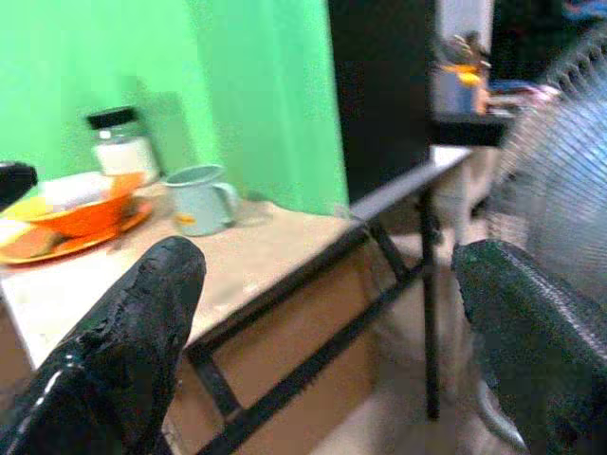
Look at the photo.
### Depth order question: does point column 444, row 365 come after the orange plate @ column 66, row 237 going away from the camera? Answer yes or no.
yes

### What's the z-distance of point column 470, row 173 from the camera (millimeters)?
approximately 806 millimeters

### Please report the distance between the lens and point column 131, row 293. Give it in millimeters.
approximately 71 millimeters

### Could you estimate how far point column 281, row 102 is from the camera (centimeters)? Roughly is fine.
approximately 48 centimeters

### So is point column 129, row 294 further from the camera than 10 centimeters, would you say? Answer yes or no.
no

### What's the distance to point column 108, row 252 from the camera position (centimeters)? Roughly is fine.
approximately 53 centimeters

